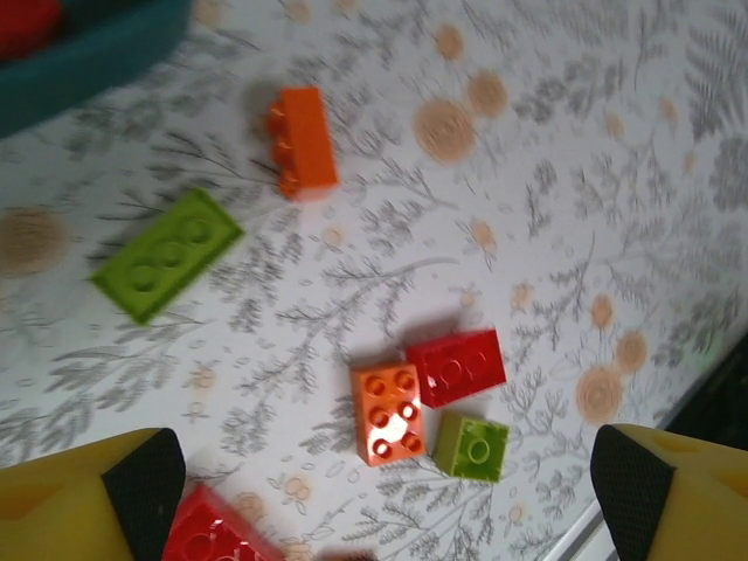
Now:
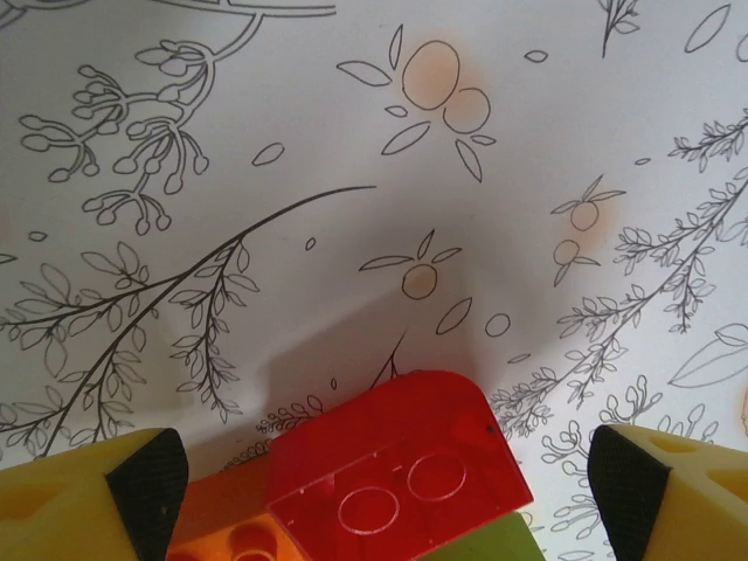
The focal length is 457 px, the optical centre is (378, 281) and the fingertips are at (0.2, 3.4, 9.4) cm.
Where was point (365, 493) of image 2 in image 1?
[450, 363]
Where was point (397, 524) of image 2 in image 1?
[459, 380]
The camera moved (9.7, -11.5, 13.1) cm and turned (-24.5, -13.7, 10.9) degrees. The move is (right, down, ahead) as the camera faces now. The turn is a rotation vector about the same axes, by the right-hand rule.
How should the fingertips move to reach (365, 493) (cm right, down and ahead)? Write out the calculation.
Same point in image 1: (450, 363)
Lens distortion: small
With the camera's turn undone = (450, 363) rotated by (24.5, 13.7, -10.9) degrees = (569, 135)
Shift in y = 135 - 493 = -358 px
Pixels from centre = 135 - 281 = -146 px
Depth = (focal length * move down - pixels from centre * move ahead) / shift = (457 * (-11.5) - (-146) * 13.1) / (-358) = (-5255.5 - (-1912.6)) / (-358) = -3342.9 / (-358) = 9.3 cm
Right of the camera = (x - centre x) * depth / focal length = (365 - 378) * 9.3 / 457 = -0.3 cm
Down from the camera = (y - centre y) * depth / focal length = (493 - 281) * 9.3 / 457 = 4.3 cm
Offset = (right, down, depth) - fingertips = (-0.3, 4.3, 9.3) - (0.2, 3.4, 9.4) = (-0.5, 0.9, -0.1) cm
Between the fingers? yes
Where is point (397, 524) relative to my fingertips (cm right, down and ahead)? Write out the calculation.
Same point in image 1: (459, 380)
Lens distortion: small
With the camera's turn undone = (459, 380) rotated by (24.5, 13.7, -10.9) degrees = (581, 152)
Shift in y = 152 - 524 = -372 px
Pixels from centre = 152 - 281 = -129 px
Depth = (focal length * move down - pixels from centre * move ahead) / shift = (457 * (-11.5) - (-129) * 13.1) / (-372) = (-5255.5 - (-1689.9)) / (-372) = -3565.6 / (-372) = 9.6 cm
Right of the camera = (x - centre x) * depth / focal length = (397 - 378) * 9.6 / 457 = 0.4 cm
Down from the camera = (y - centre y) * depth / focal length = (524 - 281) * 9.6 / 457 = 5.1 cm
Offset = (right, down, depth) - fingertips = (0.4, 5.1, 9.6) - (0.2, 3.4, 9.4) = (0.2, 1.7, 0.2) cm
Between the fingers? maybe
